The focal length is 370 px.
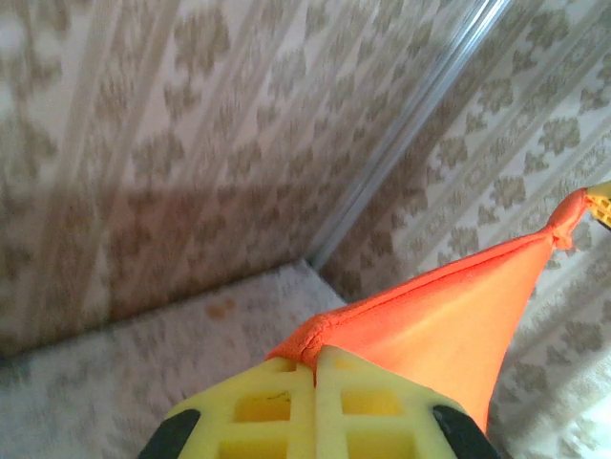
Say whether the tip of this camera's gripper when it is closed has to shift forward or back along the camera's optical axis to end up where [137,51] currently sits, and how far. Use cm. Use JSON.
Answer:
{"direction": "forward", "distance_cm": 23.2}

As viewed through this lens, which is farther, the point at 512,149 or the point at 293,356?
the point at 512,149

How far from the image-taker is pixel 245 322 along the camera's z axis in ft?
2.306

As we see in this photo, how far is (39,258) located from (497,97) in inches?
31.80

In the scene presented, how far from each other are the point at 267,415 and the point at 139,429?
1.627ft

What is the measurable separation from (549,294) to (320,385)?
816 millimetres

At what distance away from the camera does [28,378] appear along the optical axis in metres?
0.448

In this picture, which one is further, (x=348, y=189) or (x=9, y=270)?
(x=348, y=189)

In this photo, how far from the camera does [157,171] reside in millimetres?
437

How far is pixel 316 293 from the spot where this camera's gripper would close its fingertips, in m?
0.809

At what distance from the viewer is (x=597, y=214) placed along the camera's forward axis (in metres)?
0.454

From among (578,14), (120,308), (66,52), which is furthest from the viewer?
(578,14)

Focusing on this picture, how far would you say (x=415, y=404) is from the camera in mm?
63

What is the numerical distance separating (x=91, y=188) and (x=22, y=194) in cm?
6.1

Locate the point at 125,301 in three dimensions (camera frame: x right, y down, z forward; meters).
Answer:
(-0.278, 0.109, 0.561)

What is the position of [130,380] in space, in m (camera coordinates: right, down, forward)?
(-0.247, 0.207, 0.510)

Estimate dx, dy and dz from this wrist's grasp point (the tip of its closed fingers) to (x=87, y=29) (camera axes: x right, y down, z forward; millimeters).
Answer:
(-174, -191, 193)

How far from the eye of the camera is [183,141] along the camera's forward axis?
0.433 m

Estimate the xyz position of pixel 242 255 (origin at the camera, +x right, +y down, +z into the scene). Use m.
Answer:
(-0.131, 0.051, 0.739)

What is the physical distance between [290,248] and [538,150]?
55.7 centimetres

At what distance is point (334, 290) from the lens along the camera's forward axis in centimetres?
100.9

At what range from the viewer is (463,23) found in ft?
2.374

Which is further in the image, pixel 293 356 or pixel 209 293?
pixel 209 293

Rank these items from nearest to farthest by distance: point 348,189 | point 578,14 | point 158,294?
point 158,294 < point 578,14 < point 348,189

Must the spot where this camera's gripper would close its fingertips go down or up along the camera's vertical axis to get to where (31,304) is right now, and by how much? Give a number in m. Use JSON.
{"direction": "down", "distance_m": 0.053}

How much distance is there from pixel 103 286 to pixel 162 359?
0.143m

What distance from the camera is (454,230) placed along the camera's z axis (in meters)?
0.818
